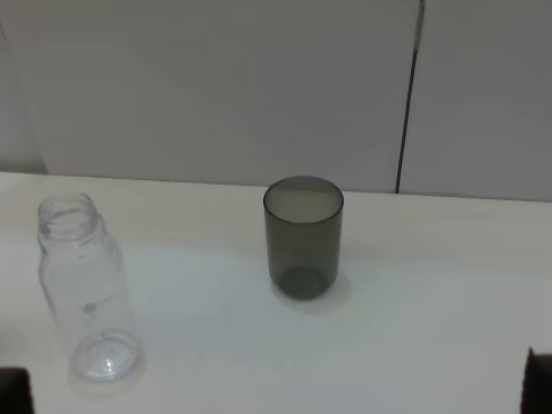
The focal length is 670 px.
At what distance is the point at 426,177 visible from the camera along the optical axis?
2.297ft

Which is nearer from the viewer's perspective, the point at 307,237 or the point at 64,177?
the point at 307,237

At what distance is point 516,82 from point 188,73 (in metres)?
0.30

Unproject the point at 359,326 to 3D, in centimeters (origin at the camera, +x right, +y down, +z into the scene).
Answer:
(7.0, 10.0, 56.5)

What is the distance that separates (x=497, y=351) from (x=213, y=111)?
354 millimetres

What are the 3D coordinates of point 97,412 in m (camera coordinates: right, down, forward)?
(-0.137, 0.159, 0.516)

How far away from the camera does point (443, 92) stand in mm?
635

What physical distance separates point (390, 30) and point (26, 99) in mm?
386

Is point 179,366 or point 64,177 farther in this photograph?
point 64,177

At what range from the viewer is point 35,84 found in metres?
0.70

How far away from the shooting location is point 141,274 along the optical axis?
0.64 meters

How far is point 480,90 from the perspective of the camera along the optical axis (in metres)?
0.63

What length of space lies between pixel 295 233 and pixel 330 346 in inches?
3.84

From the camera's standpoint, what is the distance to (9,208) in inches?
28.93

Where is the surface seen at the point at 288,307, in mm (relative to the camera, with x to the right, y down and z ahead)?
(11, 88, 587)

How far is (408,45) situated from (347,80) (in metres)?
0.06

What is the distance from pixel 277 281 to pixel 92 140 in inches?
11.14

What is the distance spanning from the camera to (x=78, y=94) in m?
0.70

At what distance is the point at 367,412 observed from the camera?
1.636 feet

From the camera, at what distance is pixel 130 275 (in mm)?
635
